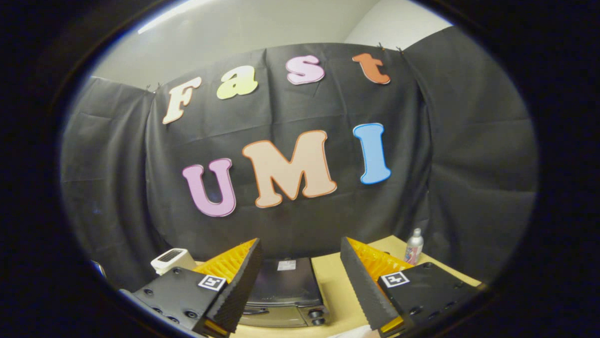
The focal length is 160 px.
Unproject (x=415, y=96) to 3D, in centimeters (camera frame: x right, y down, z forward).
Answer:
(68.4, -50.7, 70.0)

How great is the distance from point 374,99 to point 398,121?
18.1 centimetres

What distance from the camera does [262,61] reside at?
2.286ft

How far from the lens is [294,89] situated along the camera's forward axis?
69.4cm

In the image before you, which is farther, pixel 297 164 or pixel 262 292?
pixel 297 164

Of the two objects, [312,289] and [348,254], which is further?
[312,289]

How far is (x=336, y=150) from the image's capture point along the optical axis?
0.688 m

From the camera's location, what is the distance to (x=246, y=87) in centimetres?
70.1

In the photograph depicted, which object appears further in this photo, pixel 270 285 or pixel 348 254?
pixel 270 285

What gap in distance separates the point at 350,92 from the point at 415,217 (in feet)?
2.892

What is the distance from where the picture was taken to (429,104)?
0.673 meters

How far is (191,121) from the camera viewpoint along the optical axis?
2.246 ft

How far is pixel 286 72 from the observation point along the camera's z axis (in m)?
0.696

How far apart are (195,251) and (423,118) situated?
5.246 feet

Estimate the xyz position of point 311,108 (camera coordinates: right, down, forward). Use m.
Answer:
(0.052, -0.312, 0.691)

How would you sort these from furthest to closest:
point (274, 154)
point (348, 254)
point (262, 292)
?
point (274, 154) > point (262, 292) > point (348, 254)

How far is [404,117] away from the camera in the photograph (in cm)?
71.3

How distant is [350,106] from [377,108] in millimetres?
150

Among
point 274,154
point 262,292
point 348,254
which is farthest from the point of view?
point 274,154

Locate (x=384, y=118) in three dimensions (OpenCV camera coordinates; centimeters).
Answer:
(42.2, -29.3, 70.6)

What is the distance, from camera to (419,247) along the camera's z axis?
378 millimetres

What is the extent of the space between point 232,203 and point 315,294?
567 millimetres

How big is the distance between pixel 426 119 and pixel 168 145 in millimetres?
1489
